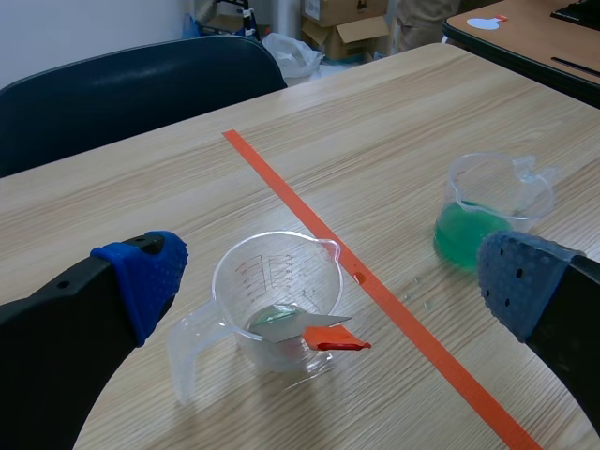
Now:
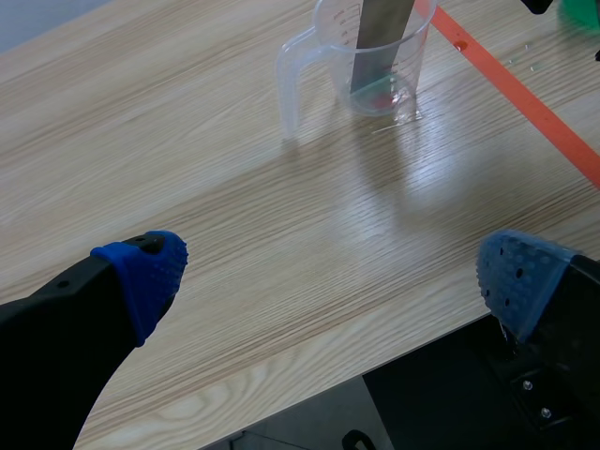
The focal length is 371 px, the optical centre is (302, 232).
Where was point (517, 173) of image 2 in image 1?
[439, 439]
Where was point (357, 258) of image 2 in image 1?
out of view
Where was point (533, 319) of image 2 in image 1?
on the gripper
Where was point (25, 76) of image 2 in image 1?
out of view
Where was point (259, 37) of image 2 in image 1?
hidden
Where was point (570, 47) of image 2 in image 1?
[452, 284]
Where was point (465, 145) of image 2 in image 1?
[383, 403]
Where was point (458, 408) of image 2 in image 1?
out of view
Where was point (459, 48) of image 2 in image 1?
[358, 281]
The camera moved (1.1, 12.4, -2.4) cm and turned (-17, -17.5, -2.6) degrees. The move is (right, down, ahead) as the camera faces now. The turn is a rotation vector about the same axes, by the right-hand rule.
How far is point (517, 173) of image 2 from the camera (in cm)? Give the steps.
Same point in image 1: (439, 439)
Lens distortion: small
With the camera's turn undone = (439, 439) rotated by (17, 17.5, 2.6) degrees = (553, 341)
Disparity in y = 341 - 173 = 168 px
Pixels from centre = 341 - 232 = 109 px
Depth = (focal length × move down - pixels from centre × move ahead) / disparity = (371 × 12.4 - 109 × (-2.4)) / 168 = (4600.4 - (-261.6)) / 168 = 4862 / 168 = 28.9 cm
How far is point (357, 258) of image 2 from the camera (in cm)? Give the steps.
Same point in image 1: out of view, so can't triangulate
Estimated depth ≈ 28.3 cm
